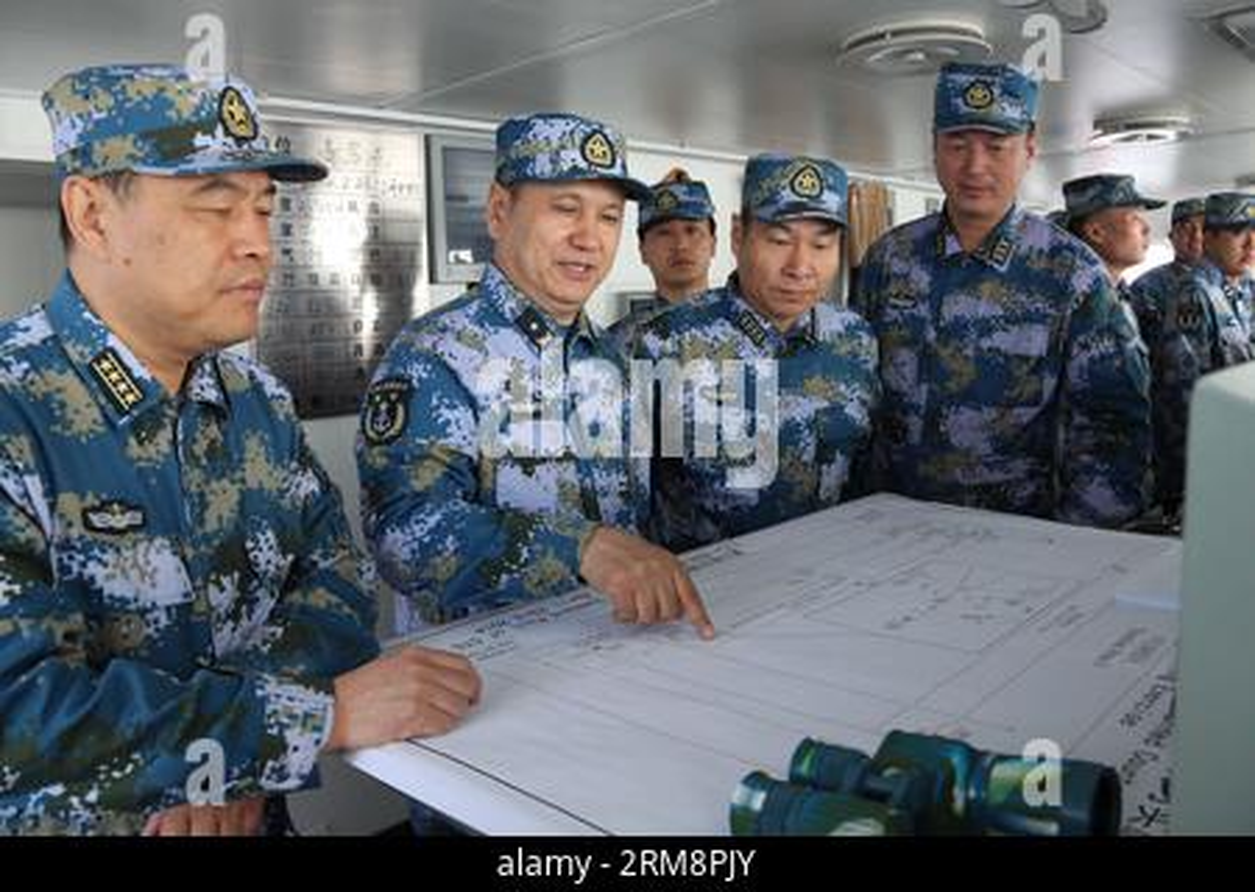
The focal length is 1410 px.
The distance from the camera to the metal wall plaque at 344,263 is 8.5 ft.
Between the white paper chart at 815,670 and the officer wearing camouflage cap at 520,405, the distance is 1.8 ft.
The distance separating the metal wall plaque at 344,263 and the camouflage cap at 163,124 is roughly 4.6 ft.
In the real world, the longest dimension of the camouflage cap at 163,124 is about 0.8 ft.
